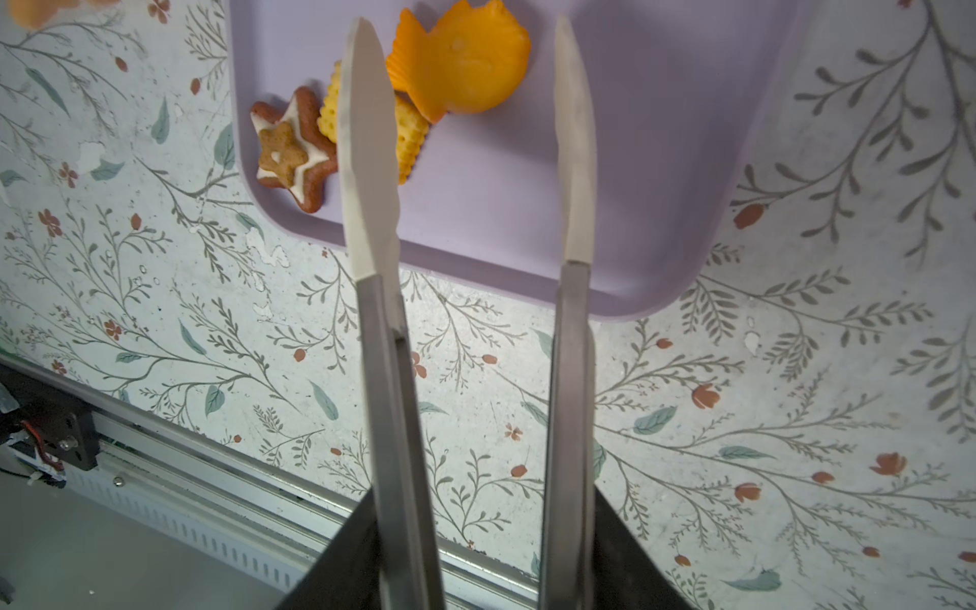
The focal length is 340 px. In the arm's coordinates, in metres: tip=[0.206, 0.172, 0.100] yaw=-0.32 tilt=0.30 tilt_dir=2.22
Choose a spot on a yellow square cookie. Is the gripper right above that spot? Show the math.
Yellow square cookie: at (409, 136)
Going straight down, the gripper lands at: (529, 349)
Gap right in the picture ≈ -0.054 m
Gap up in the picture ≈ 0.097 m
Picture right, in the arm's axes = (cos(yaw), sin(yaw)) = (cos(-0.32), sin(-0.32)) = (0.949, -0.315)
Picture up, in the arm's axes = (-sin(yaw), cos(yaw)) = (0.315, 0.949)
Move = gap right * picture right + gap up * picture up = -0.054 * (0.949, -0.315) + 0.097 * (0.315, 0.949) = (-0.021, 0.109) m
New position = tip + move = (0.206, 0.172) + (-0.021, 0.109) = (0.185, 0.281) m
Length of the move = sqrt((-0.021)^2 + 0.109^2) = 0.111 m
Lined up (within 0.02 m)? 0.111 >= 0.02, so no
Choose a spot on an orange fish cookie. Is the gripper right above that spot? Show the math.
Orange fish cookie: at (463, 68)
Going straight down, the gripper lands at: (529, 349)
Gap right in the picture ≈ -0.027 m
Gap up in the picture ≈ 0.116 m
Picture right, in the arm's axes = (cos(yaw), sin(yaw)) = (cos(-0.32), sin(-0.32)) = (0.949, -0.315)
Picture up, in the arm's axes = (-sin(yaw), cos(yaw)) = (0.315, 0.949)
Move = gap right * picture right + gap up * picture up = -0.027 * (0.949, -0.315) + 0.116 * (0.315, 0.949) = (0.011, 0.119) m
New position = tip + move = (0.206, 0.172) + (0.011, 0.119) = (0.217, 0.291) m
Length of the move = sqrt(0.011^2 + 0.119^2) = 0.120 m
Lined up (within 0.02 m)? 0.120 >= 0.02, so no
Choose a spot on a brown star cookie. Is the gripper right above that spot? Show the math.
Brown star cookie: at (291, 149)
Going straight down, the gripper lands at: (529, 349)
Gap right in the picture ≈ -0.112 m
Gap up in the picture ≈ 0.093 m
Picture right, in the arm's axes = (cos(yaw), sin(yaw)) = (cos(-0.32), sin(-0.32)) = (0.949, -0.315)
Picture up, in the arm's axes = (-sin(yaw), cos(yaw)) = (0.315, 0.949)
Move = gap right * picture right + gap up * picture up = -0.112 * (0.949, -0.315) + 0.093 * (0.315, 0.949) = (-0.077, 0.124) m
New position = tip + move = (0.206, 0.172) + (-0.077, 0.124) = (0.129, 0.296) m
Length of the move = sqrt((-0.077)^2 + 0.124^2) = 0.146 m
Lined up (within 0.02 m)? 0.146 >= 0.02, so no
